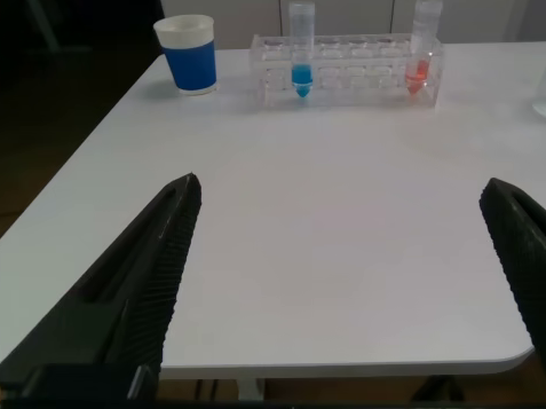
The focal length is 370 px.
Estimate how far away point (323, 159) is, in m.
0.40
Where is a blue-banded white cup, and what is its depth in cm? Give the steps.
Pixel: (183, 31)
Endpoints: (165, 56), (214, 53)
Span in pixels = sqrt((214 - 165)**2 + (56 - 53)**2) = 49 px
True span ~ 6.5 cm
Depth = focal length * true span / span in pixels = 370 * 6.5 / 49 = 49.1 cm
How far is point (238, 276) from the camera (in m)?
0.28
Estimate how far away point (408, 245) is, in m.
0.30
